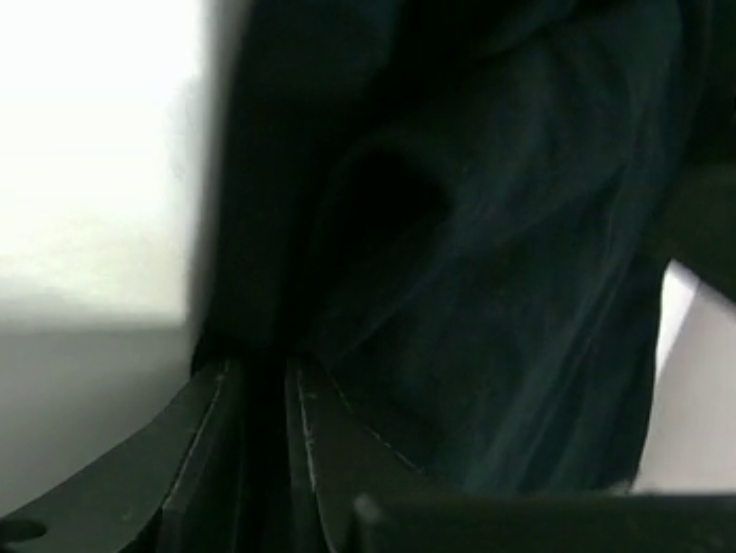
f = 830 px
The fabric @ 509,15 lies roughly 8.4 cm from the fingertips.
